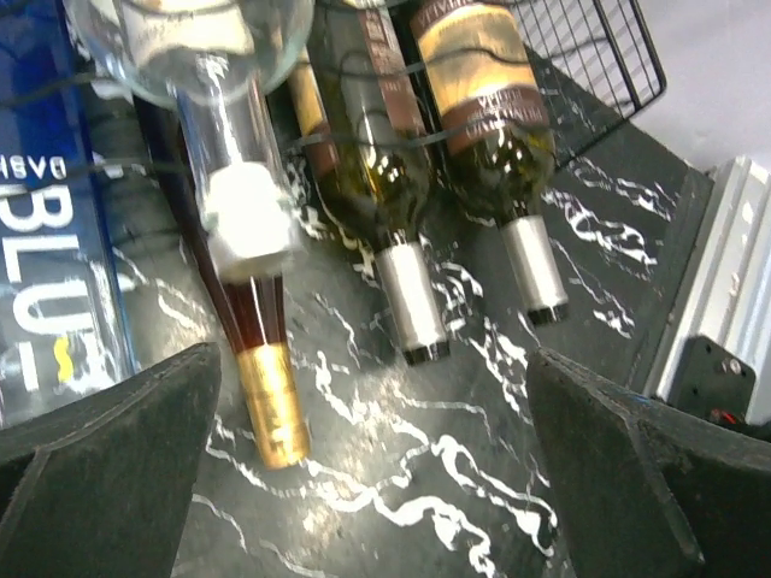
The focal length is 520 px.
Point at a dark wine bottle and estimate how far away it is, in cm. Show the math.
Location: (355, 101)
Edge pixels: (320, 198), (431, 166)
Apparent span = sqrt((431 - 320)^2 + (198 - 166)^2) = 116 px
True span: about 6.8 cm
Depth = focal length * true span / apparent span = 520 * 6.8 / 116 = 30.5 cm
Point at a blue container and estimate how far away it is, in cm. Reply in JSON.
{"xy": [49, 337], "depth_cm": 22.5}
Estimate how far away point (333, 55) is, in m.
0.302
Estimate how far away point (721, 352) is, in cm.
43.2
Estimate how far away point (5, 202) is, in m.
0.231
